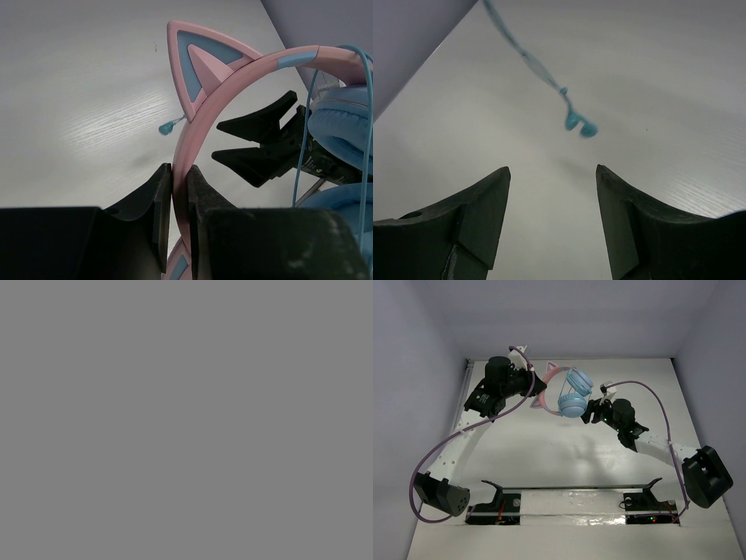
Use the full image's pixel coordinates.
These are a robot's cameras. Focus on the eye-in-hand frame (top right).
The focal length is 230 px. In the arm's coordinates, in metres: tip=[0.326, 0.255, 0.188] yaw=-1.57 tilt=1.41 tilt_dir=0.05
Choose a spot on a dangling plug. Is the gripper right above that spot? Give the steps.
Dangling plug: at (589, 130)
Spot straight below the gripper: (599, 219)
Error right in the picture: about -0.002 m
Error up in the picture: about 0.124 m
Picture right, in the arm's axes = (cos(yaw), sin(yaw)) = (cos(-1.57), sin(-1.57)) = (0.001, -1.000)
Picture up, in the arm's axes = (-sin(yaw), cos(yaw)) = (1.000, 0.001)
Move = error right * picture right + error up * picture up = -0.002 * (0.001, -1.000) + 0.124 * (1.000, 0.001) = (0.124, 0.002) m
New position = tip + move = (0.326, 0.255) + (0.124, 0.002) = (0.450, 0.257) m
Distance to move = sqrt(0.124^2 + 0.002^2) = 0.124 m
Lined up (within 0.02 m)? 0.124 >= 0.02, so no
